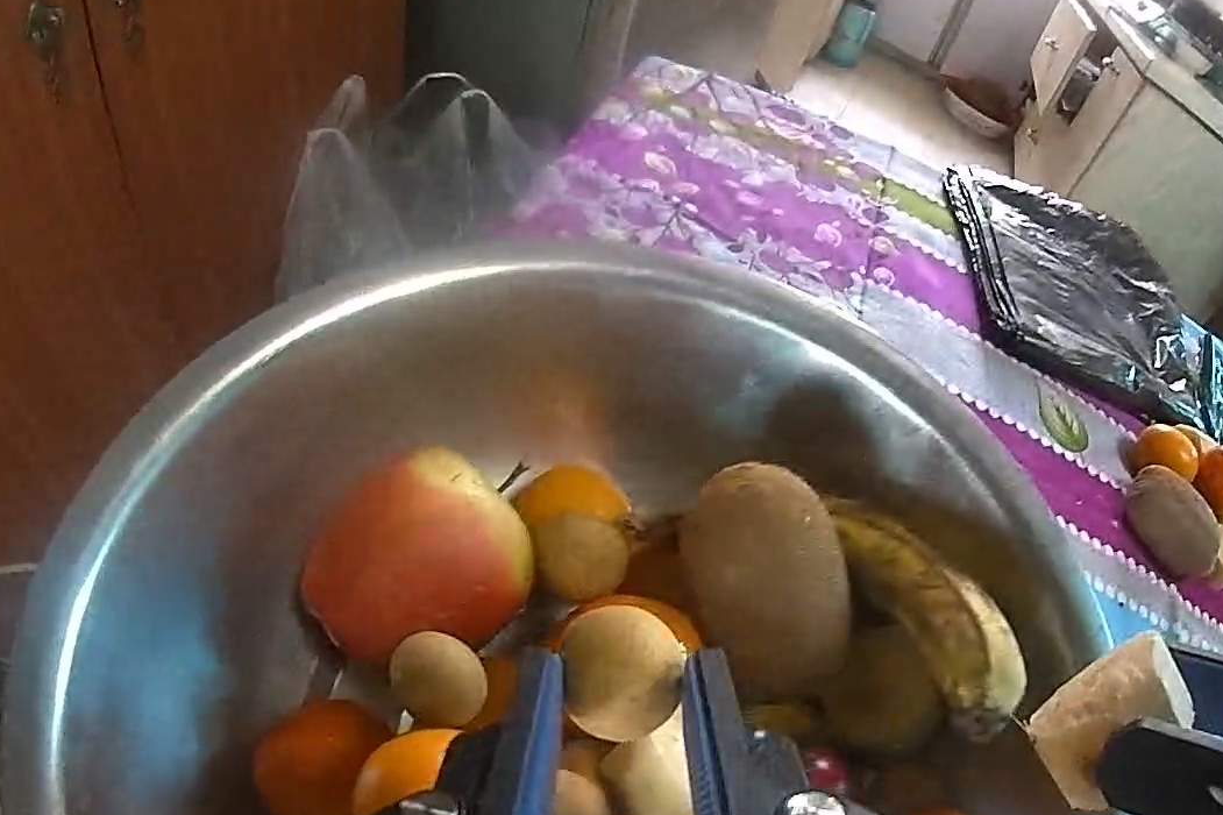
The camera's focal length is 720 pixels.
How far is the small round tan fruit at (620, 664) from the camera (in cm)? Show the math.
Actual size ≈ 2.7 cm
Opposite edges: (593, 737), (644, 600)
Apparent size = √((644 - 593)² + (737 - 600)²) = 146 px
Depth = focal length · actual size / apparent size = 720 · 2.7 / 146 = 13.3 cm
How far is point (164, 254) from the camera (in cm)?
57.9
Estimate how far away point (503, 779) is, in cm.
8.6
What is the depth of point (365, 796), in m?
0.144
